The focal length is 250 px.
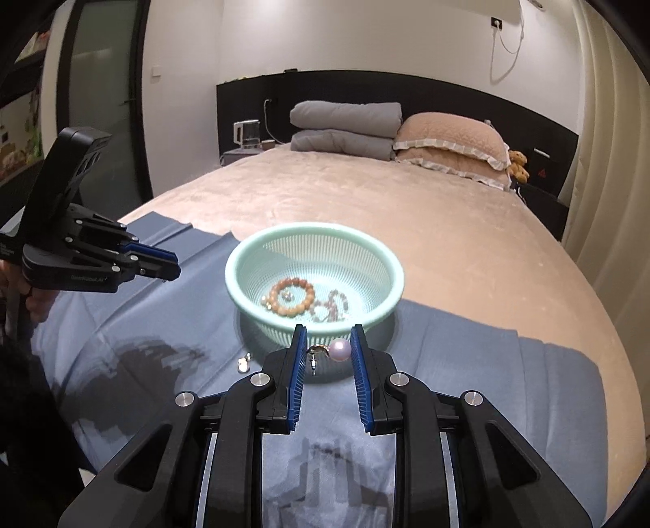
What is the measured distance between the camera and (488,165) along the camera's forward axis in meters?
1.027

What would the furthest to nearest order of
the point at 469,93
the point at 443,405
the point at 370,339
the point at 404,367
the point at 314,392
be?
the point at 469,93 → the point at 370,339 → the point at 404,367 → the point at 314,392 → the point at 443,405

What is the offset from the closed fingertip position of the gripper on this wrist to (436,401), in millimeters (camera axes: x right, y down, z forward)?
(34, 5, -63)

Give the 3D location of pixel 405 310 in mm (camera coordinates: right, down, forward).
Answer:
(113, 56, 337)

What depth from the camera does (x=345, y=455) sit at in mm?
182

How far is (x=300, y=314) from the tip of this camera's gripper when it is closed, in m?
0.197

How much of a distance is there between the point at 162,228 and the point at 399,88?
1.618 meters

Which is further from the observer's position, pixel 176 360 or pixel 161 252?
pixel 176 360

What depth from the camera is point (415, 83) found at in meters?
1.230

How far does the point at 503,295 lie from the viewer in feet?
1.185

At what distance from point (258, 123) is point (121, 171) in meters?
1.076

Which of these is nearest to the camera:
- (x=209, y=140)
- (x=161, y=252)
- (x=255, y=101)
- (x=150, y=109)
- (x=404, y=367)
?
(x=161, y=252)

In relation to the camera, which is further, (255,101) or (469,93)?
(255,101)

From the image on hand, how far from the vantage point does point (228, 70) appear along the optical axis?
160.1cm

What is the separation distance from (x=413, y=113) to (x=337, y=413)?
5.686 ft

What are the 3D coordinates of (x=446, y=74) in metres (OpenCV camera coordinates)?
(0.807, -1.302, 1.136)

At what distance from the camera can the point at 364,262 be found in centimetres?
35.6

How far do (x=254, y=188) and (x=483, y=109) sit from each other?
154.3 cm

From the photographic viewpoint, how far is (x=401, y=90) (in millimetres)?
1291

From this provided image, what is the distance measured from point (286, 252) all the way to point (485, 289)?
0.345 m

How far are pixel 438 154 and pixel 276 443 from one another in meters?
1.411

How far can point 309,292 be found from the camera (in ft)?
1.139

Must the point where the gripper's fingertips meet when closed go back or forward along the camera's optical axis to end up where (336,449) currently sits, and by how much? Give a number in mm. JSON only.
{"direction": "forward", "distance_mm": 58}

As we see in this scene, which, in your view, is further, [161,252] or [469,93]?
[469,93]

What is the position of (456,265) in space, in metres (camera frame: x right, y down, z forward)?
(0.250, -0.009, 0.429)

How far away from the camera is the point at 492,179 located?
3.406 ft

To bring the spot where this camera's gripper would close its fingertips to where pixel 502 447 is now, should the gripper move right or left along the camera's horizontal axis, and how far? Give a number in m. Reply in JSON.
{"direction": "right", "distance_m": 0.048}
